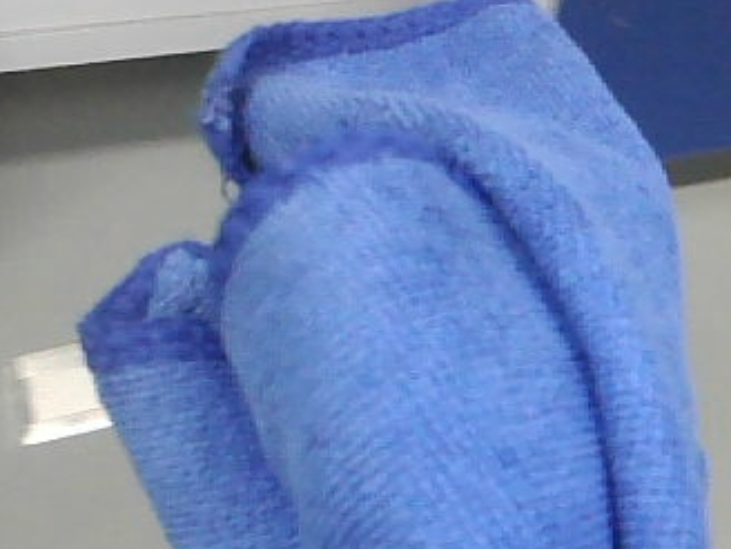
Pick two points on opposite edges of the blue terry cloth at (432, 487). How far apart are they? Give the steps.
Real size ≈ 5.6 cm
Edges: (162, 520), (704, 455)
Size in pixels = √((704 - 162)² + (520 - 455)²) = 546 px
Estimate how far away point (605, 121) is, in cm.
13.1
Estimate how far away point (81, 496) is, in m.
1.141
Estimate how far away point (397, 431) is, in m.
0.101
